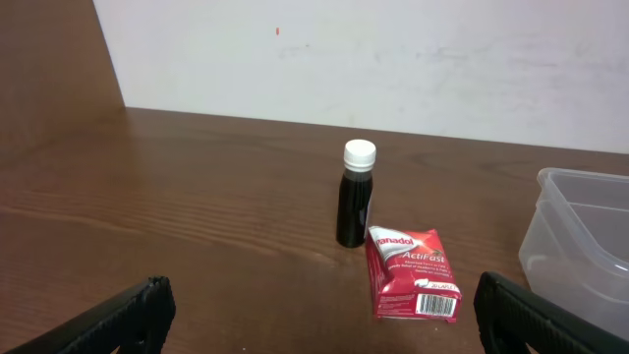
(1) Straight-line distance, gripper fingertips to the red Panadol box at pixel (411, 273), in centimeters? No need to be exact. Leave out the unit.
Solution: 19
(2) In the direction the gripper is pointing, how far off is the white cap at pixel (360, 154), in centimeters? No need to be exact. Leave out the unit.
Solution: 21
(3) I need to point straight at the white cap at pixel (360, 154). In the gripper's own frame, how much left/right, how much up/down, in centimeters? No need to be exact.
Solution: right by 4 / down by 4
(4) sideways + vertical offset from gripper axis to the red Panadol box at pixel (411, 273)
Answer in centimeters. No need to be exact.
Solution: right by 8 / down by 12
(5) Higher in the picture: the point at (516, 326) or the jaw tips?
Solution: the jaw tips
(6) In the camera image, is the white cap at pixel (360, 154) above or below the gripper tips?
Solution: above
